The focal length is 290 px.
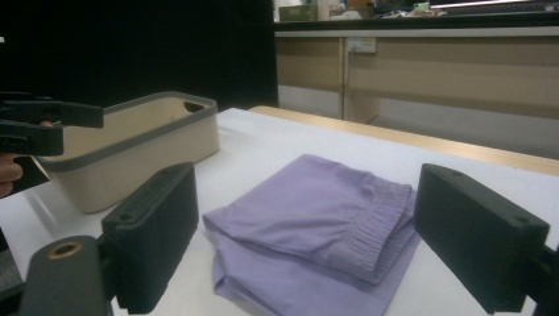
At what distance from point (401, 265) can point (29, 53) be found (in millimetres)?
1063

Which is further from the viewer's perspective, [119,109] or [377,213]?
[119,109]

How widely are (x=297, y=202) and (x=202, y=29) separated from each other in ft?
3.370

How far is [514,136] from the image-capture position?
1908 mm

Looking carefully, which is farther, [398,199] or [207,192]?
[207,192]

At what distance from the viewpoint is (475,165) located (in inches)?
16.43

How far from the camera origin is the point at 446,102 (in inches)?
61.55

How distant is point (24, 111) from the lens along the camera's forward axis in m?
0.271

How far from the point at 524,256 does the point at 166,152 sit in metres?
0.447

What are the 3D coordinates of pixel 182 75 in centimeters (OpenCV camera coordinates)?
(-38.5, -32.9, 114.3)

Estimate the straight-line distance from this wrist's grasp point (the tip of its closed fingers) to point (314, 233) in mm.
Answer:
186

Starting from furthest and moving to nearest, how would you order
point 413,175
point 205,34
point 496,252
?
point 205,34
point 413,175
point 496,252

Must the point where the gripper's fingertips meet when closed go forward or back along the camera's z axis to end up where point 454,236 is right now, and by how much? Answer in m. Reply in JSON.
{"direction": "back", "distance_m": 0.033}

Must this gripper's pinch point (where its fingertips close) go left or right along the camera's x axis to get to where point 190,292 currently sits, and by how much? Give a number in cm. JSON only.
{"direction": "left", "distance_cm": 9.2}

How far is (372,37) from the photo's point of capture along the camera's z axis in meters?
1.642

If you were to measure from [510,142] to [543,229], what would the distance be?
2.306 meters

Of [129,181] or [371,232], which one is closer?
[371,232]

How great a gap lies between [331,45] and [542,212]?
66.49 inches

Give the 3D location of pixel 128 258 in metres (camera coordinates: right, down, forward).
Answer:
(-0.033, 0.022, 0.063)

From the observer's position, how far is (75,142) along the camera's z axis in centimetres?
50.3

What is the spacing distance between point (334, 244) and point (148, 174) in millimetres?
305

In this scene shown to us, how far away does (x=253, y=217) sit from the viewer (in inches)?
13.15

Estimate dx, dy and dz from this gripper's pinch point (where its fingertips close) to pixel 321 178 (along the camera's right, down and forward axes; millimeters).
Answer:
(51, 23, 294)

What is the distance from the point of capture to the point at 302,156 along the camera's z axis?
0.454 m

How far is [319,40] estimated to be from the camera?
1.853 m

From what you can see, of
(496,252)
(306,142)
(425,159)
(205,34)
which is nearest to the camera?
(496,252)

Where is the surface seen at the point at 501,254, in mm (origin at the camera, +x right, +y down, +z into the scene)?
(51, 22, 65)
